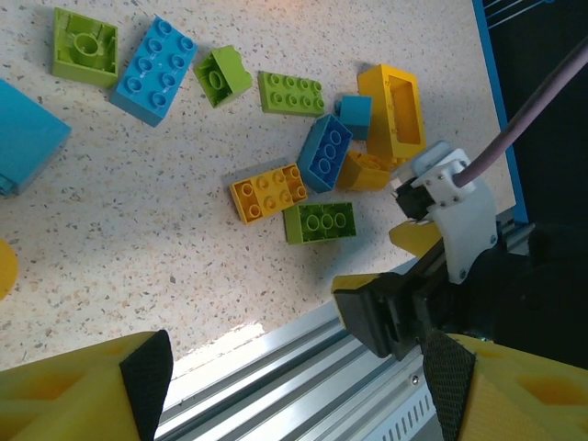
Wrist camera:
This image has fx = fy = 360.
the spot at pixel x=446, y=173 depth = 19.6 centimetres
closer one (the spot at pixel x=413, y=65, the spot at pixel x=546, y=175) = the spot at pixel x=413, y=65
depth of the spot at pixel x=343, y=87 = 36.9 centimetres
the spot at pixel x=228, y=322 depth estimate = 26.1 centimetres
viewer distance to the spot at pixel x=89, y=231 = 21.2 centimetres
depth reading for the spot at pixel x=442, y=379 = 8.3 centimetres
